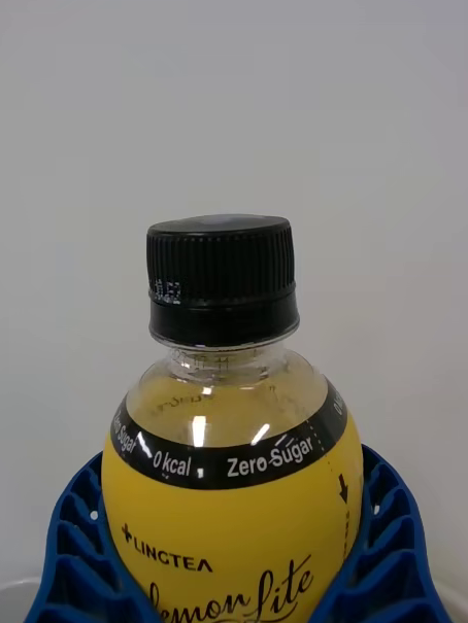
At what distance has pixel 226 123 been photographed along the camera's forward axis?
0.811ft

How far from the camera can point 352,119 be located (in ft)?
0.754

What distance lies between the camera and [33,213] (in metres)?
0.284

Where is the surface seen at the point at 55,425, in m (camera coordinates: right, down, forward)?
(-0.141, 0.090, 0.318)

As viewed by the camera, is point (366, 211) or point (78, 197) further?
point (78, 197)

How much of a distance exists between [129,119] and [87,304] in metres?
0.127

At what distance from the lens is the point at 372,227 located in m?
0.235

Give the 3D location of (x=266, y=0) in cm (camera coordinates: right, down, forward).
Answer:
(1.9, -18.2, 23.2)

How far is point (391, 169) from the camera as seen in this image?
8.96 inches

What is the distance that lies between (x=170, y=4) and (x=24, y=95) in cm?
11.5

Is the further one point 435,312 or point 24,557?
point 24,557

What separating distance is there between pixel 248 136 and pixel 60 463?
11.29 inches

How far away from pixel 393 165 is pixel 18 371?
30.3 cm

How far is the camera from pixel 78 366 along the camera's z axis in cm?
29.8

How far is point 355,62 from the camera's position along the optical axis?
22.7cm

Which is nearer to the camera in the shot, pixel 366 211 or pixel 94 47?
pixel 366 211

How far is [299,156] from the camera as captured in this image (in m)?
0.238
